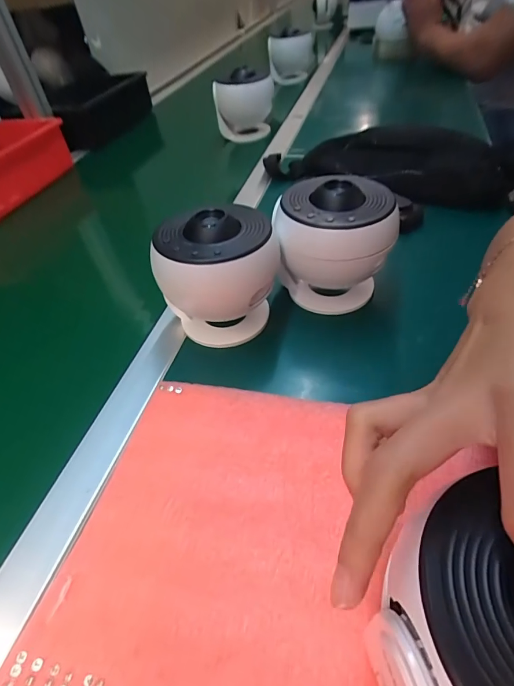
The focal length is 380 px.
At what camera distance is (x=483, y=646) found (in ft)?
0.395

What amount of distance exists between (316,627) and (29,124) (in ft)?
3.160

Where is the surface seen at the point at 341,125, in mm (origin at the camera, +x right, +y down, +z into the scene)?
(191, -494, 871)

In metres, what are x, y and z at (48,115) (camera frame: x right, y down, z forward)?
(-0.446, -0.487, 0.821)

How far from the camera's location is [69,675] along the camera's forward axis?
8.31 inches

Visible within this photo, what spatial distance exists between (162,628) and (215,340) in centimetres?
23.2

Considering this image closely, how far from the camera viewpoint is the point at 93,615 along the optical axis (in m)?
0.228

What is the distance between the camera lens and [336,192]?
347 mm

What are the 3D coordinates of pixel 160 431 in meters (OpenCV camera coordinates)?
(-0.079, 0.072, 0.310)

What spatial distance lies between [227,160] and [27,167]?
27.25 inches

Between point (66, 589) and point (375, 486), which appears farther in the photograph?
point (66, 589)

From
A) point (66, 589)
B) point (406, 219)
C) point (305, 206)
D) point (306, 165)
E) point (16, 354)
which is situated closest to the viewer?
point (66, 589)

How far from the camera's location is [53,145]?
740 mm

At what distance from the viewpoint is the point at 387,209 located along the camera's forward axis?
0.318 meters

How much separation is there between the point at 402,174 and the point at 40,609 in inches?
23.49

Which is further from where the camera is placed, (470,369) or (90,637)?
(90,637)

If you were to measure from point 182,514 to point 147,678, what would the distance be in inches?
3.33

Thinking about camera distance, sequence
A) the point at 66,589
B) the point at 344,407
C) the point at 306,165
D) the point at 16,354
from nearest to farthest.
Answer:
the point at 66,589
the point at 344,407
the point at 306,165
the point at 16,354

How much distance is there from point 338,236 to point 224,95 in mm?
600

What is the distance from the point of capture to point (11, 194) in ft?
2.176

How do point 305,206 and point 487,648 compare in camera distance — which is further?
point 305,206

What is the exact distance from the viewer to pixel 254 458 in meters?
0.287

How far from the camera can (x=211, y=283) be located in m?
0.318
